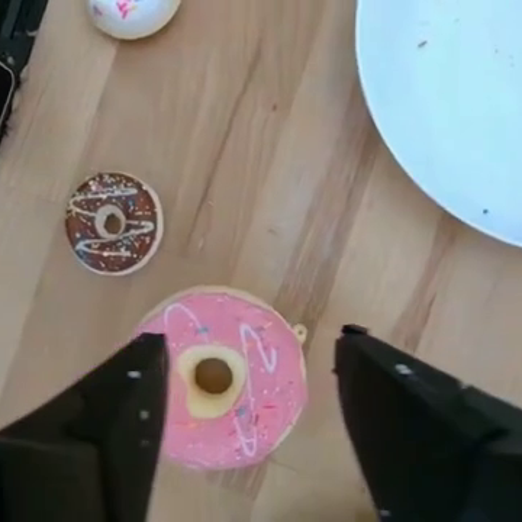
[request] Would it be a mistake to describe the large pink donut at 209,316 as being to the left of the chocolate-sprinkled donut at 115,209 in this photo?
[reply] Yes
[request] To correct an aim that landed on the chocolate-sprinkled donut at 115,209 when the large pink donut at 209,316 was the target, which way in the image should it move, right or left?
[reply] Right
